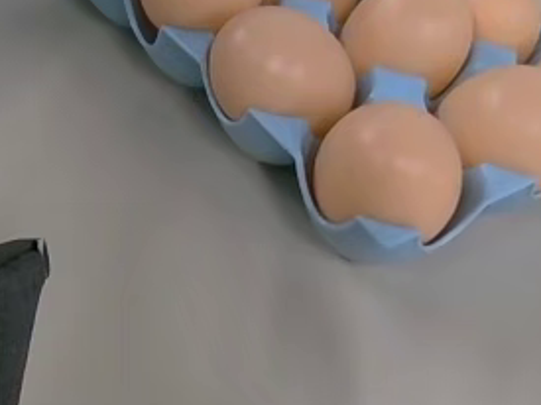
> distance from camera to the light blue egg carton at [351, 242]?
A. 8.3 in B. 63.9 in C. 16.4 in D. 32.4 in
A. 8.3 in
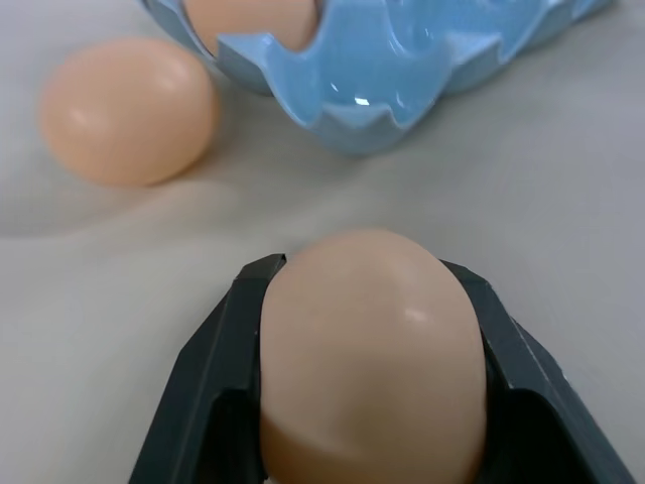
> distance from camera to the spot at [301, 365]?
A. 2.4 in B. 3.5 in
A. 2.4 in
